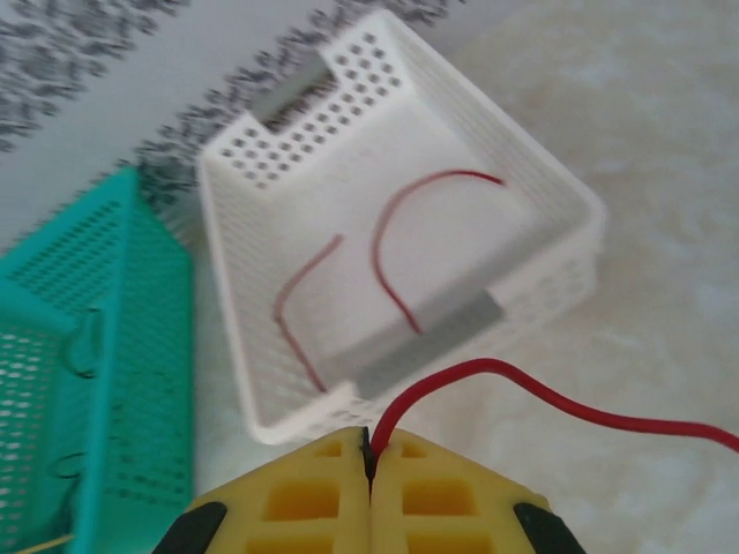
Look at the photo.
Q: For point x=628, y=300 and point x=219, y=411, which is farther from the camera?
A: point x=219, y=411
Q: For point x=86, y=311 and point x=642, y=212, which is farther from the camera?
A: point x=86, y=311
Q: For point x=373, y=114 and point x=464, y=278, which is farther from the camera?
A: point x=373, y=114
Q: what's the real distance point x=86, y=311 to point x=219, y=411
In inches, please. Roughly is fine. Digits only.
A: 11
